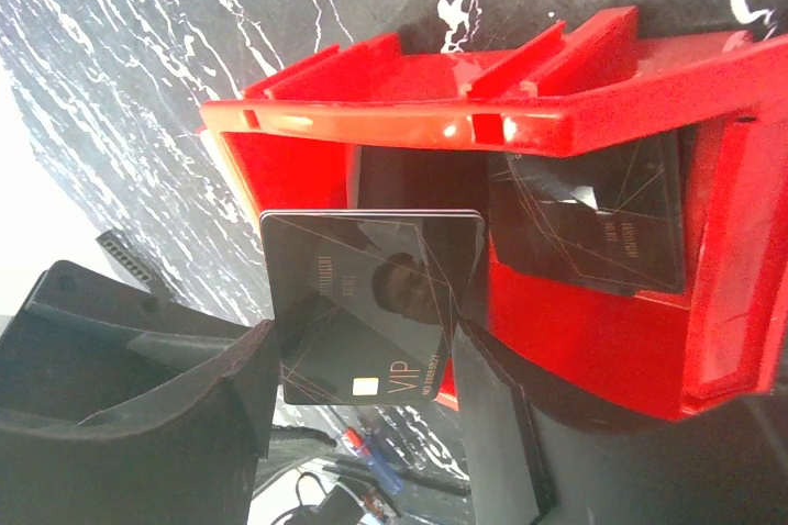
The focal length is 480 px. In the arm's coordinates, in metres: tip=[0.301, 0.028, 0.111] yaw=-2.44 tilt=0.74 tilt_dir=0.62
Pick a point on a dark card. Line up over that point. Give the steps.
Dark card: at (369, 267)
Where the gripper would land: (350, 322)
Error right in the picture ≈ 0.006 m
Error up in the picture ≈ 0.025 m
Picture right, in the arm's axes = (cos(yaw), sin(yaw)) = (cos(-2.44), sin(-2.44)) = (-0.764, -0.645)
Picture up, in the arm's axes = (-sin(yaw), cos(yaw)) = (0.645, -0.764)
Move = error right × picture right + error up × picture up = 0.006 × (-0.764, -0.645) + 0.025 × (0.645, -0.764) = (0.012, -0.023) m
Target = tip + move = (0.301, 0.028) + (0.012, -0.023) = (0.313, 0.005) m
Distance to move = √(0.012² + (-0.023)²) = 0.026 m
Lined up already (within 0.02 m)? 0.026 ≥ 0.02, so no
